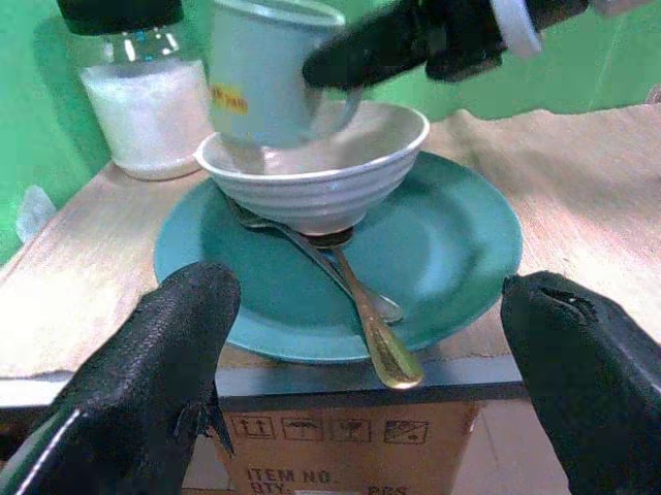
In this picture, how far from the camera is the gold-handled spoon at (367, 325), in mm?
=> Its depth is about 209 millimeters.
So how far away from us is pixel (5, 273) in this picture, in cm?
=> Pixel (5, 273) sits about 29.3 centimeters away.
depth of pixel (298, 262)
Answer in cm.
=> Maybe 27.2 centimeters.
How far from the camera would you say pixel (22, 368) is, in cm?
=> Roughly 22.9 centimeters from the viewpoint.
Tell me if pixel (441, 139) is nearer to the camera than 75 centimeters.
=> yes
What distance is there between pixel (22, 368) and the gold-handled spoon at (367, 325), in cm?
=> Just about 19.0 centimeters.
